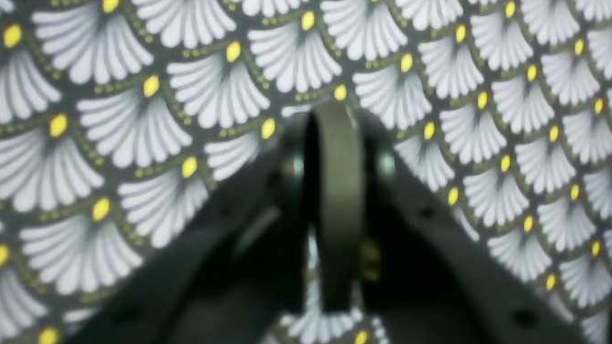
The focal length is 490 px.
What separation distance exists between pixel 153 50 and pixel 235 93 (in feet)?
0.092

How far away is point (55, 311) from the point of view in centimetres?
14.7

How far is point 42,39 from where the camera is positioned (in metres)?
0.144

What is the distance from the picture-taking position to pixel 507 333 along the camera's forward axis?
0.197 feet

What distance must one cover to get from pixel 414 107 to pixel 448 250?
0.108m

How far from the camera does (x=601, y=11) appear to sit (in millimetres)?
202

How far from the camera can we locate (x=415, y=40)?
175 millimetres

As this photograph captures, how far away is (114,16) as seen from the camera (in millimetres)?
149

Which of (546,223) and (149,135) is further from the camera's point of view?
(546,223)

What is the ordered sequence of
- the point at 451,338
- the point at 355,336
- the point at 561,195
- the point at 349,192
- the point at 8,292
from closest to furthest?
the point at 451,338 < the point at 349,192 < the point at 8,292 < the point at 355,336 < the point at 561,195

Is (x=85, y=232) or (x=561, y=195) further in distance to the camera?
(x=561, y=195)

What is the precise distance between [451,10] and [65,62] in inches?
5.18

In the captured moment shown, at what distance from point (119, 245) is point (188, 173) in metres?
0.029

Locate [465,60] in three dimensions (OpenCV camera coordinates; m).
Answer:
(0.060, -0.042, 0.182)

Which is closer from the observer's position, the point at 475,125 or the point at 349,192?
the point at 349,192

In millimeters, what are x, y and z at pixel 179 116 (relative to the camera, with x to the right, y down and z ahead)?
(-39, -17, 155)

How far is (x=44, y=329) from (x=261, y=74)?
9.9cm

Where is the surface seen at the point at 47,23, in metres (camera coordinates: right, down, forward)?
(-0.074, -0.043, 0.144)

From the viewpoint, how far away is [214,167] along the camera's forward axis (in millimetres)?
159

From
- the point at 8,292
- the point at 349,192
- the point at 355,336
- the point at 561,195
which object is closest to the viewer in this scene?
the point at 349,192

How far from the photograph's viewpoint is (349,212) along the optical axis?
92 mm

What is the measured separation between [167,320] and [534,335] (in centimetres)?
4.6

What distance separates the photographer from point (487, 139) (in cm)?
18.6
